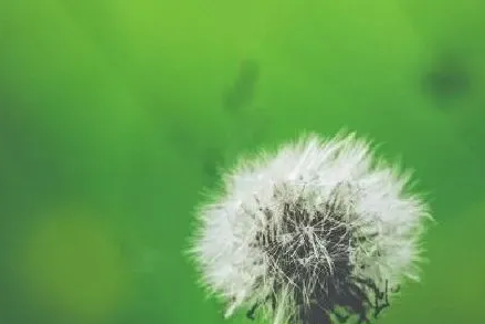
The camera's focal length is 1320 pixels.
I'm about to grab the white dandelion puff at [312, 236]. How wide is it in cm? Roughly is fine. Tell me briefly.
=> The true width of the white dandelion puff at [312, 236] is 4 cm.
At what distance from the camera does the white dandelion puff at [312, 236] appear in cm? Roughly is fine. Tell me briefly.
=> The white dandelion puff at [312, 236] appears at a camera distance of 21 cm.
